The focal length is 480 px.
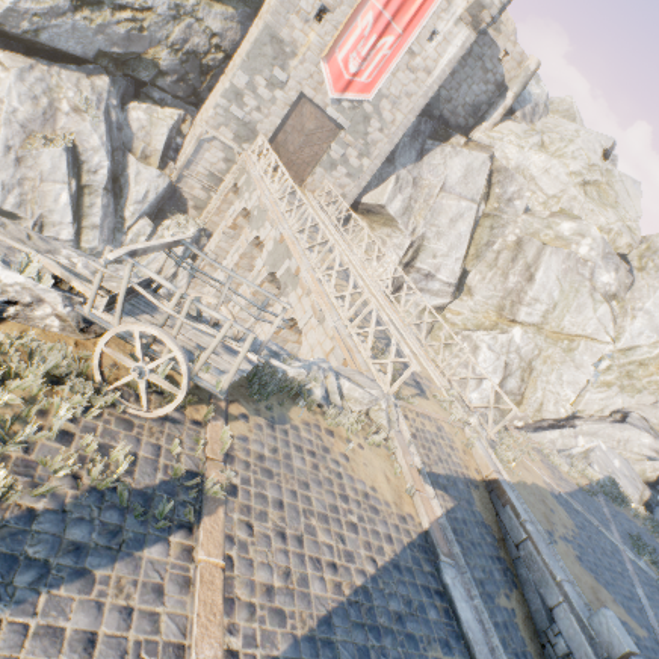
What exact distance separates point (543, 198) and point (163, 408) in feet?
102

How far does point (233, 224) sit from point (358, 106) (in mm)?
9276

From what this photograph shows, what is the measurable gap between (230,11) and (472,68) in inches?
579

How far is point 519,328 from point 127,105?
23.6 metres

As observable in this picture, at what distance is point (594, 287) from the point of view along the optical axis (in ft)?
90.5

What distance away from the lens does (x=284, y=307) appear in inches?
281

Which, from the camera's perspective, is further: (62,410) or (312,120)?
(312,120)

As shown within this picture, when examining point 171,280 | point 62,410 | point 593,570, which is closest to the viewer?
point 62,410

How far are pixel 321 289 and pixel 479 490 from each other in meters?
7.07

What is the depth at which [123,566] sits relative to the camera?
4.74 m

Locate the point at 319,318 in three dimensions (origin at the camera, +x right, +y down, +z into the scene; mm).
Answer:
(-233, -357, 14400)

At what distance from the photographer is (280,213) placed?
18740mm

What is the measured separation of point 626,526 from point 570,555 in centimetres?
645

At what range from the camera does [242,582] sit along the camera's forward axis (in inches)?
210

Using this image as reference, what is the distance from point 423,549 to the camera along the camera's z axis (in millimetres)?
7771

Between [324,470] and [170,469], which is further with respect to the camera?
[324,470]

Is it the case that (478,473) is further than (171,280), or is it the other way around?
(171,280)

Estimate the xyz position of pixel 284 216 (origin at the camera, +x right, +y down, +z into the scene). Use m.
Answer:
(-1.67, -4.45, 19.14)

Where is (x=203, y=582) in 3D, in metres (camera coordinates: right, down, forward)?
(-1.23, 2.52, 5.01)

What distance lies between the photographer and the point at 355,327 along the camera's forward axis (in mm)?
13773

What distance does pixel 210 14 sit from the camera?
22.1 m

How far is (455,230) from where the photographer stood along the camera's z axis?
97.5 ft

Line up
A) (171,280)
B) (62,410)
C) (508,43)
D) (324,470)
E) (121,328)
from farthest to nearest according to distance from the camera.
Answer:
1. (508,43)
2. (171,280)
3. (324,470)
4. (121,328)
5. (62,410)
